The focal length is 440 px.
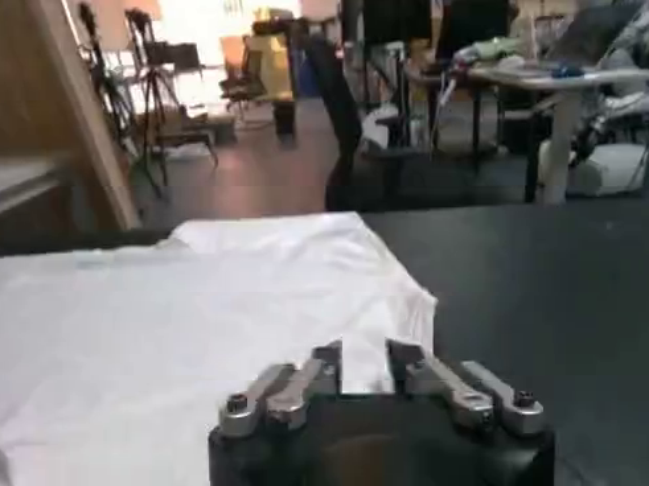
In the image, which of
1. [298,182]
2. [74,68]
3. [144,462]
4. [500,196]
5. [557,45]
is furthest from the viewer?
[298,182]

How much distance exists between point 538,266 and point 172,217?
296.7 centimetres

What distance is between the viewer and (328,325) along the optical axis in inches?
12.49

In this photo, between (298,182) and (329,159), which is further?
(329,159)

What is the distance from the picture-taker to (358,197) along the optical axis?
1462mm

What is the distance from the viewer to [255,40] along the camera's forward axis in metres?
6.30

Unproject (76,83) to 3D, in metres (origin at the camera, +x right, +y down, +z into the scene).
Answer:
(-0.534, -0.342, 0.971)

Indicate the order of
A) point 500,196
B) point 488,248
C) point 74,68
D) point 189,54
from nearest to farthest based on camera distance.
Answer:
point 488,248 < point 74,68 < point 500,196 < point 189,54

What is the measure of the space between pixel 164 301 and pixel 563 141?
1442 millimetres

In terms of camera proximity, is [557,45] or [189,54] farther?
[189,54]

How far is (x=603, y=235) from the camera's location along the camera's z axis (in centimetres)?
39.1

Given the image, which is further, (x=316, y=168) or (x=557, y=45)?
(x=316, y=168)

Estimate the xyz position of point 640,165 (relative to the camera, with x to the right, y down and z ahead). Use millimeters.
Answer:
(1725, -422, 2288)

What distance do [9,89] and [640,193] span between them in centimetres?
288.1

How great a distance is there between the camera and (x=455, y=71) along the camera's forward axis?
1910 millimetres

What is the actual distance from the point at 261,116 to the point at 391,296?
6226mm

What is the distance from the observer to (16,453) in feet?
0.80

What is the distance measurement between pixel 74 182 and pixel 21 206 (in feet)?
0.56

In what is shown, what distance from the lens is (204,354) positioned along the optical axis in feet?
1.00

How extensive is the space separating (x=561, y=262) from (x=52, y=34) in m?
0.99

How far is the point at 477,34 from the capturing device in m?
3.22

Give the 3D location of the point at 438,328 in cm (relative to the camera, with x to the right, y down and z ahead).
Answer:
(8.0, 5.9, 30.1)

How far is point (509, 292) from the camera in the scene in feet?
1.08
